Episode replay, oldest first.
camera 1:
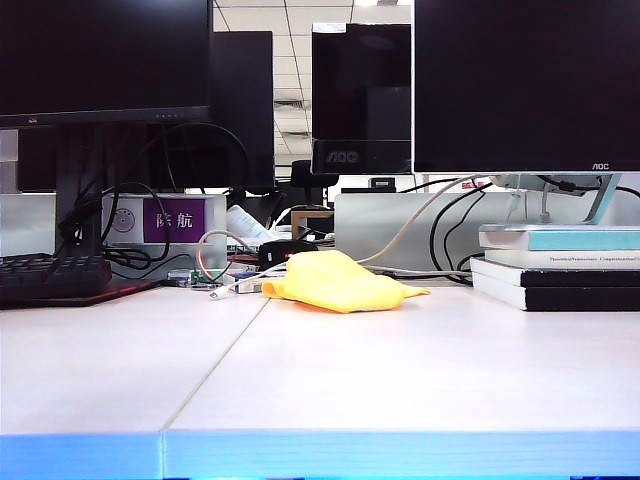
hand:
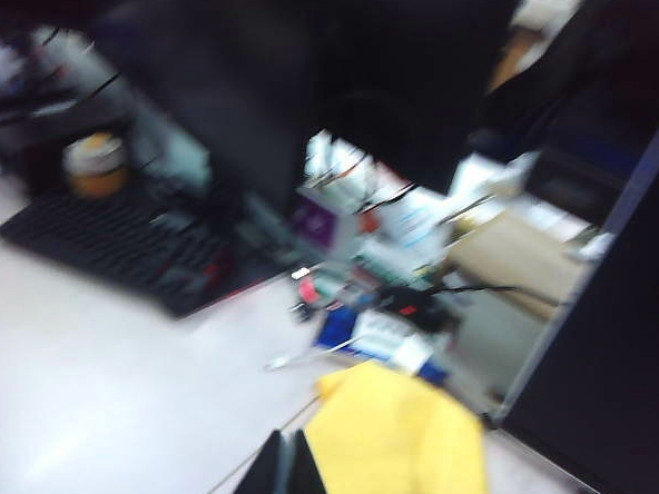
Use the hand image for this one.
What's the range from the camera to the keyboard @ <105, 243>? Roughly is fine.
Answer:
The keyboard @ <105, 243> sits 79cm from the camera.
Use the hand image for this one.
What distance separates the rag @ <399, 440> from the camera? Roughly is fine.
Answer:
The estimated depth of the rag @ <399, 440> from the camera is 59cm.
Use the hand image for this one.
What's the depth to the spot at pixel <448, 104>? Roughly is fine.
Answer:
The z-distance from the camera to the spot at pixel <448, 104> is 68cm.
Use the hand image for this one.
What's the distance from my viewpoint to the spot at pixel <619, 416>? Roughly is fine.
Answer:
The estimated depth of the spot at pixel <619, 416> from the camera is 39cm.
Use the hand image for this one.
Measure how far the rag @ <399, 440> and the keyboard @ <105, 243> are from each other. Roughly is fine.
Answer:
The distance separating the rag @ <399, 440> and the keyboard @ <105, 243> is roughly 53cm.
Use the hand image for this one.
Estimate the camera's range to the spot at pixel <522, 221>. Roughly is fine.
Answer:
The distance from the camera to the spot at pixel <522, 221> is 83cm.
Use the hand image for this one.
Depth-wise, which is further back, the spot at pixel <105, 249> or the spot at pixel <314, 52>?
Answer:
Of the spot at pixel <105, 249> and the spot at pixel <314, 52>, the one sitting further away is the spot at pixel <105, 249>.
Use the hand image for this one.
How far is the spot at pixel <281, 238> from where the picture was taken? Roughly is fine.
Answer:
The spot at pixel <281, 238> has a depth from the camera of 87cm.
